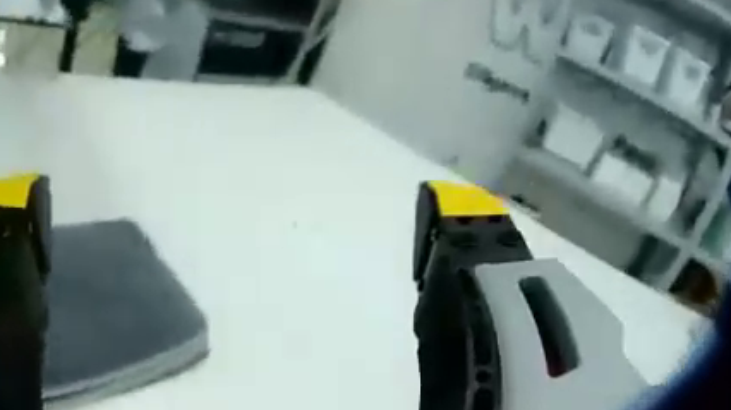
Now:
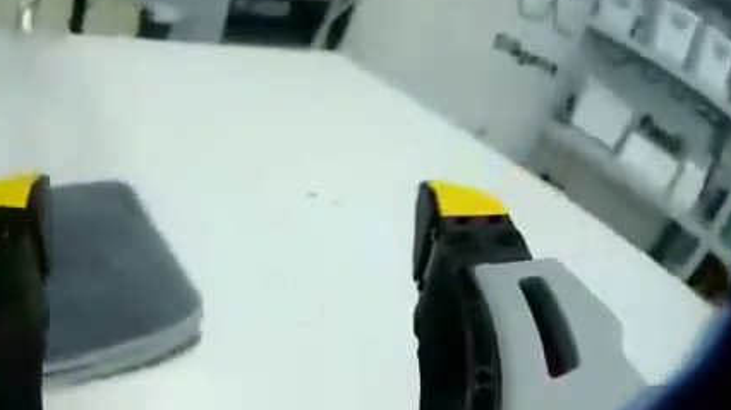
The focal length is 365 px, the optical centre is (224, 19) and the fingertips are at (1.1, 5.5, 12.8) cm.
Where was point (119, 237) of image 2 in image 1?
[127, 268]
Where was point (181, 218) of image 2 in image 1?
[183, 248]
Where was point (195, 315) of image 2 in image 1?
[202, 334]
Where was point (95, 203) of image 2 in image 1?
[102, 238]
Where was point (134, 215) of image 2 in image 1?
[140, 248]
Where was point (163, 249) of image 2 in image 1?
[169, 277]
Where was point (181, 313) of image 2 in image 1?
[188, 331]
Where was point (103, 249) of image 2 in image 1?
[112, 278]
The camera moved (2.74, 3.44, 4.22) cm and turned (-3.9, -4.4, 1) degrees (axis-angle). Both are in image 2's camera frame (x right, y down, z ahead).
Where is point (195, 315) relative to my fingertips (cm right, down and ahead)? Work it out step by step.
Match in image 1: (202, 334)
Lens distortion: too large to triangulate
Depth ≈ 21.1 cm
Right of the camera ≈ -2.2 cm
Down from the camera ≈ 22.8 cm
From the fingertips = (right, down, depth) - fingertips = (-2.2, 22.8, 21.1) - (1.1, 5.5, 12.8) = (-3.3, 17.3, 8.3) cm
Would closing now pinch that exact spot? no
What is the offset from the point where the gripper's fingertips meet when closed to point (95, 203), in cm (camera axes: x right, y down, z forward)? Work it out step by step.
Match in image 1: (102, 238)
Lens distortion: large, but it mostly cancels out here
With the camera's turn undone = (102, 238) rotated by (3.9, 4.4, -1) degrees = (140, 203)
Shift in x = 140 - 95 = 45 px
Pixels from centre = 140 - 224 = -84 px
Depth = (focal length · move right - pixels from centre · move ahead) / shift = (365 · 2.74 - (-84) · 4.22) / 45 = (1000.1 - (-354.48)) / 45 = 1354.58 / 45 = 30.1 cm
Right of the camera ≈ -12.3 cm
Down from the camera ≈ 17.7 cm
From the fingertips = (right, down, depth) - fingertips = (-12.3, 17.7, 30.1) - (1.1, 5.5, 12.8) = (-13.4, 12.2, 17.3) cm
Would closing now pinch that exact spot? no
